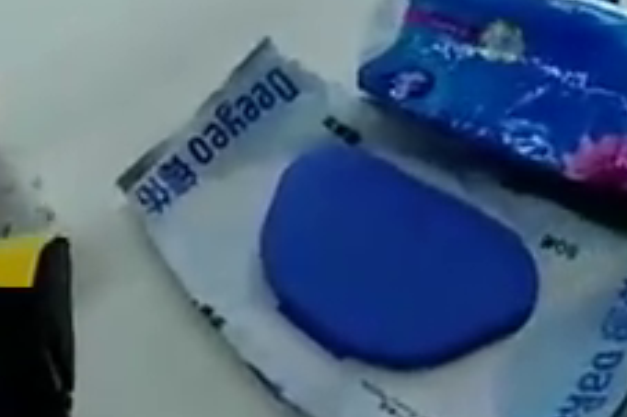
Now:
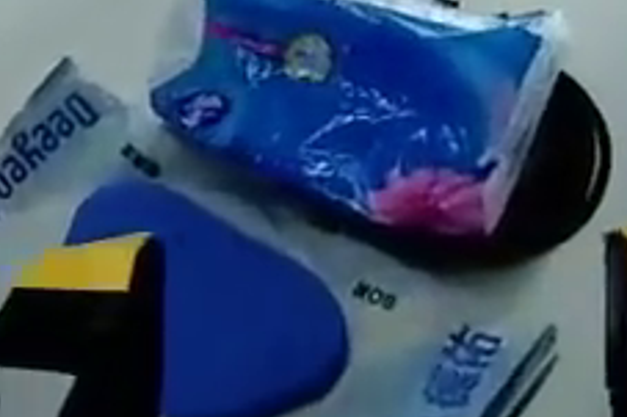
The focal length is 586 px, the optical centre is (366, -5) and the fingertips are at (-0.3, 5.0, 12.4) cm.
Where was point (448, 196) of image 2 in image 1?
out of view
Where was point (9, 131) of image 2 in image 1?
[211, 101]
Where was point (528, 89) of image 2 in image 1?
out of view
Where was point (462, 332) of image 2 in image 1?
out of view
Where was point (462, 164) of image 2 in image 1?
out of view
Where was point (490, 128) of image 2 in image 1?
out of view
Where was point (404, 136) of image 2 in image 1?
[590, 109]
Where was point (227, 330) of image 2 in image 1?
[431, 276]
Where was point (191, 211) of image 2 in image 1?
[392, 175]
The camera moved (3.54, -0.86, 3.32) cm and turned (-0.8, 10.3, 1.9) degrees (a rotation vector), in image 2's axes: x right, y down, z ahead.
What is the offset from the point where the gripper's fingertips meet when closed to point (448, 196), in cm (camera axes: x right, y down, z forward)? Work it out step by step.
In image 1: out of view, so can't triangulate
Estimated depth ≈ 16.3 cm
Right of the camera ≈ 2.4 cm
Down from the camera ≈ 5.9 cm
Offset = (right, down, depth) − fingertips = (2.4, 5.9, 16.3) − (-0.3, 5.0, 12.4) = (2.7, 0.9, 3.9) cm
Would closing now pinch that exact spot? no
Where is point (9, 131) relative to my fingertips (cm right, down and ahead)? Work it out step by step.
In image 1: (211, 101)
Lens distortion: too large to triangulate
Estimated depth ≈ 20.5 cm
Right of the camera ≈ -14.8 cm
Down from the camera ≈ 5.6 cm
Offset = (right, down, depth) − fingertips = (-14.8, 5.6, 20.5) − (-0.3, 5.0, 12.4) = (-14.5, 0.6, 8.1) cm
Would closing now pinch that exact spot? no
